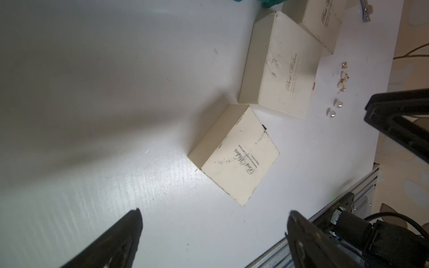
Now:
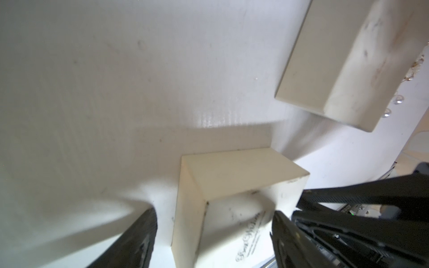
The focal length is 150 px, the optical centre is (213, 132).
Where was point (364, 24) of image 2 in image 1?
[265, 61]
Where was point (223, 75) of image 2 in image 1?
[206, 89]
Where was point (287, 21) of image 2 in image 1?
[235, 63]
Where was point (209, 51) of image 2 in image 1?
[198, 79]
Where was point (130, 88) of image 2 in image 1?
[163, 96]
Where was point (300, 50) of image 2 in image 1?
[245, 76]
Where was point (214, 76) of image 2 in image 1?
[201, 90]
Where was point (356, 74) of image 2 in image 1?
[271, 83]
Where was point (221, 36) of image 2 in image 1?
[202, 72]
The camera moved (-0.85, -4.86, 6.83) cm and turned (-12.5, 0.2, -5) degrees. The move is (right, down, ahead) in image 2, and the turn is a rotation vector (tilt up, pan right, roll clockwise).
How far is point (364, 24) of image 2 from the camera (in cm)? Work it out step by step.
In image 1: (265, 61)
Lens distortion: small, but non-square pixels can throw off triangulation
Estimated depth: about 6.8 cm
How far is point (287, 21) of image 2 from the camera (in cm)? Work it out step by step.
In image 1: (235, 63)
Lens distortion: small, but non-square pixels can throw off triangulation
Estimated depth: about 8.5 cm
